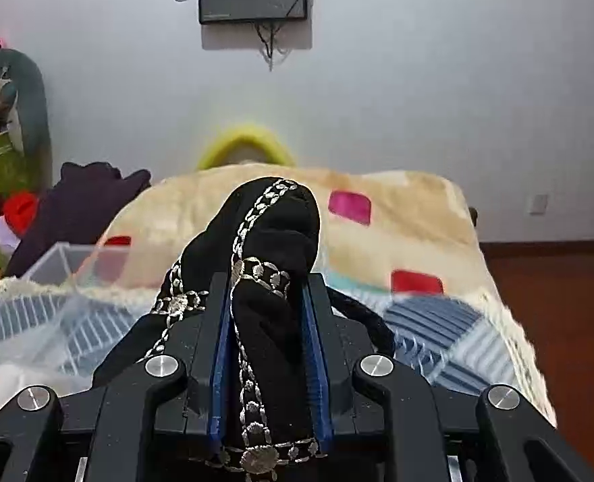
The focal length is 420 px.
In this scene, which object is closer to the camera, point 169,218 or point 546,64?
point 169,218

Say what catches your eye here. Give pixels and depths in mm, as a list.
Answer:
- black cap [268,346]: 103 mm

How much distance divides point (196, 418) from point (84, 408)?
2.2cm

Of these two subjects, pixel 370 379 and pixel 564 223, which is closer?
pixel 370 379

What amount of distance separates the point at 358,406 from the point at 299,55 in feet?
5.05

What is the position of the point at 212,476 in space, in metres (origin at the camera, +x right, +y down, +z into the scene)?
(-0.019, 0.057, 0.087)

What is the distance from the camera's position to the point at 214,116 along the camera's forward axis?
5.143 ft

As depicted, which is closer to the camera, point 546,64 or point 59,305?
point 59,305

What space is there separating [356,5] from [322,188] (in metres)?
0.91

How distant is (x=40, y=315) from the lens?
323mm

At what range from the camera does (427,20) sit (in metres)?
1.35

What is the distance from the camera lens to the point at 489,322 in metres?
0.33

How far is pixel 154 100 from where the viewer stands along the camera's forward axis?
5.067 feet

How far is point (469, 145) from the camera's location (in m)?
1.56

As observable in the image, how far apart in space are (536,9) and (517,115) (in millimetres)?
450

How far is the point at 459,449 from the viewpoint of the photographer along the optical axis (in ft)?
0.23

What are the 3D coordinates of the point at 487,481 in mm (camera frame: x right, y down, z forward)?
(35, 44, 61)

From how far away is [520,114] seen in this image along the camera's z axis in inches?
58.22
